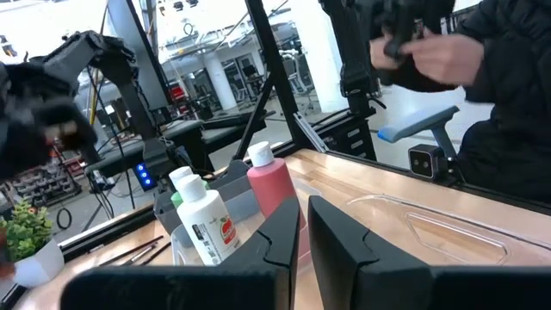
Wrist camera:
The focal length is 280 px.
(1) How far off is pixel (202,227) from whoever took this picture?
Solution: 31.7 cm.
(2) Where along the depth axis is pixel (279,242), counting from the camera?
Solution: 6.8 cm.
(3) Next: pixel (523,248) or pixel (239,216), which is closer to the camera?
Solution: Pixel (523,248).
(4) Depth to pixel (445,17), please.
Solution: 39.0 cm.
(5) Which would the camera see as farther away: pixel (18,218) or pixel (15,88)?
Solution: Pixel (18,218).
